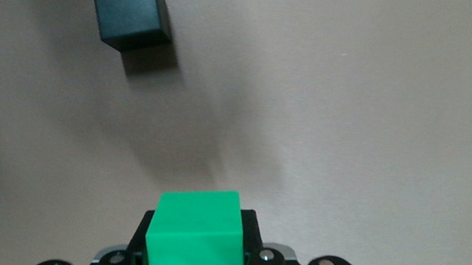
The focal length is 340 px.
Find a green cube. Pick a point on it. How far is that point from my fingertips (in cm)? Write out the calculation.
Where the fingertips would meet: at (200, 227), depth ≈ 16.4 cm
Green cube: at (194, 234), depth ≈ 11.6 cm
Ahead = object depth - fingertip depth = 11.6 - 16.4 = -4.8 cm
Right of the fingertips ≈ 0.1 cm
Down from the fingertips ≈ -1.5 cm
Distance = sqrt(ahead^2 + right^2 + down^2) = sqrt((-4.8)^2 + 0.1^2 + (-1.5)^2) = 5.0 cm
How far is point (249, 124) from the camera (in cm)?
21.5
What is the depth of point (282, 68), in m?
0.216
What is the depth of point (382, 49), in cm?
21.6
